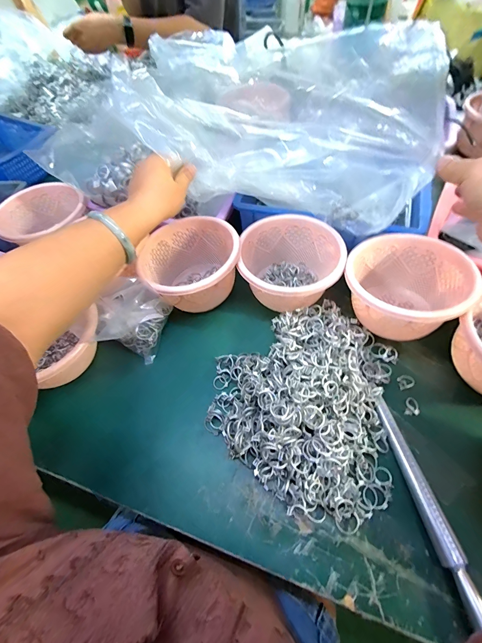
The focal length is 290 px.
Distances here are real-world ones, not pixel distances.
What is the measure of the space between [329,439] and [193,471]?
0.521ft

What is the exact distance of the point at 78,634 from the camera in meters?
0.161

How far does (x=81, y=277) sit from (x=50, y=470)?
235 millimetres

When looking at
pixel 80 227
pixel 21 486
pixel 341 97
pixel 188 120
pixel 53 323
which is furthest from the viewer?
pixel 341 97

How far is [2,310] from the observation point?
231mm

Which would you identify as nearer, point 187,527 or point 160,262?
point 187,527

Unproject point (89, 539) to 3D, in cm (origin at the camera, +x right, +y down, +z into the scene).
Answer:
(-11.6, 16.7, 22.4)

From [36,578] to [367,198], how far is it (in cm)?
49.8

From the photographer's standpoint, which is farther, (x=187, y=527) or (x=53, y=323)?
(x=187, y=527)

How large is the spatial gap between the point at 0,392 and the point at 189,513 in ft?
0.723

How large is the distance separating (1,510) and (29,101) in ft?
3.533

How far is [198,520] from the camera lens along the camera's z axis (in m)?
0.311

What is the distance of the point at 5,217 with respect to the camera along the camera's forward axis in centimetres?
51.5

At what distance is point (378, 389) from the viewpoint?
352 millimetres

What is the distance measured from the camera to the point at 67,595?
0.587ft

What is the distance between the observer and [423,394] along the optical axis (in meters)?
0.368

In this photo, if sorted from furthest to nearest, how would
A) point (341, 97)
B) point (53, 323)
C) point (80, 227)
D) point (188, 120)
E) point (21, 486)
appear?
point (341, 97) > point (188, 120) > point (80, 227) > point (53, 323) > point (21, 486)

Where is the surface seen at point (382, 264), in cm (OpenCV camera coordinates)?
(21.3, -8.5, 44.0)

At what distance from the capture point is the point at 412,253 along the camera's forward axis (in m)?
0.412

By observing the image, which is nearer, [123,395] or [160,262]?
[123,395]

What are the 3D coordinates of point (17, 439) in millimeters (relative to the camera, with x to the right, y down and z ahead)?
(-171, 90, 224)

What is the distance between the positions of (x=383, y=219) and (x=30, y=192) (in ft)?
1.951

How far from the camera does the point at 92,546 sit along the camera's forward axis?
216 millimetres
